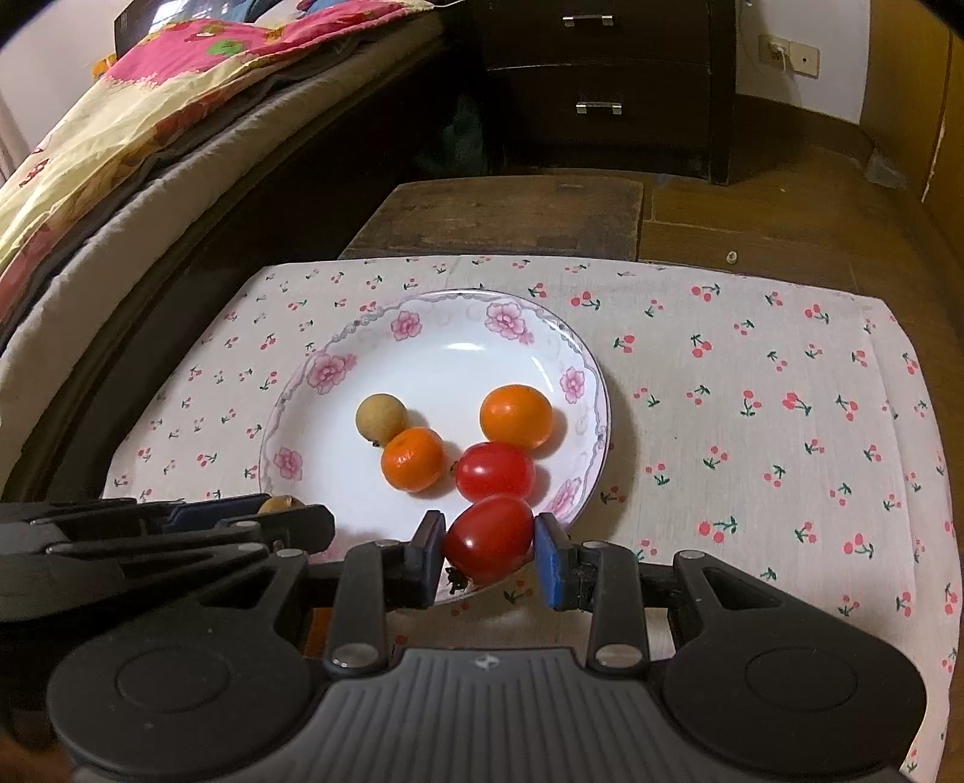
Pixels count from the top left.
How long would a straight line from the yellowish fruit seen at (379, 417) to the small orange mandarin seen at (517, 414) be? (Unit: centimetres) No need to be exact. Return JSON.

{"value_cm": 7}

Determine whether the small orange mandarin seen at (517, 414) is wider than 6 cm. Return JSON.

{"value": false}

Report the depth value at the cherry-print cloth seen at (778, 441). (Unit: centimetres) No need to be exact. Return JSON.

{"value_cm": 20}

